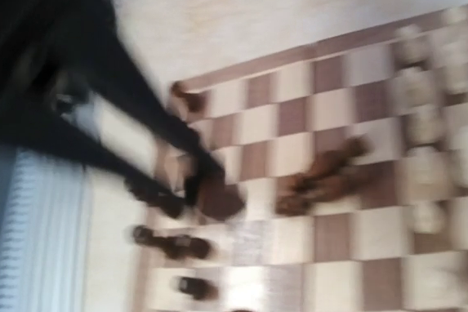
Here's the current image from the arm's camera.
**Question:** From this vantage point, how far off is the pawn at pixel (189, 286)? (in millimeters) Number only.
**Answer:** 256

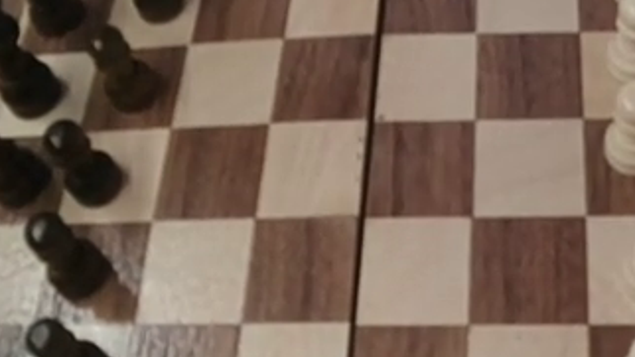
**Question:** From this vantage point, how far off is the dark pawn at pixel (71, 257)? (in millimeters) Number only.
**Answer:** 249

